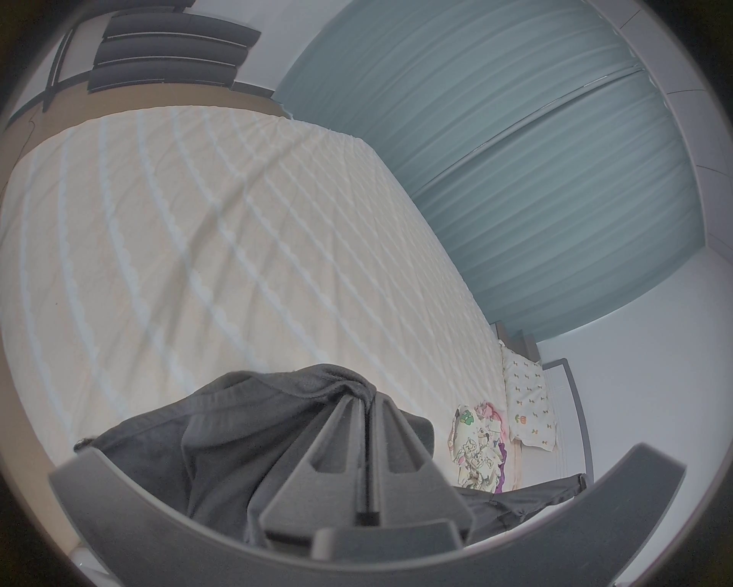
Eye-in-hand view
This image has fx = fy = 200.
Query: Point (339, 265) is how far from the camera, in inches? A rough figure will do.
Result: In this image, the depth of point (339, 265) is roughly 16 inches.
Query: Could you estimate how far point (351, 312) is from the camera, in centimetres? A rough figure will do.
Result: Point (351, 312) lies at roughly 37 centimetres from the camera.
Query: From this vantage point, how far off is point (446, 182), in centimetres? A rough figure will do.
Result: The range from the camera to point (446, 182) is 120 centimetres.
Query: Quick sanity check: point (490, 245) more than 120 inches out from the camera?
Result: No
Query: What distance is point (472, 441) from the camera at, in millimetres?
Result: Point (472, 441) is at a depth of 411 millimetres.
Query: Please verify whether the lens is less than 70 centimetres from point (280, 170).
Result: Yes
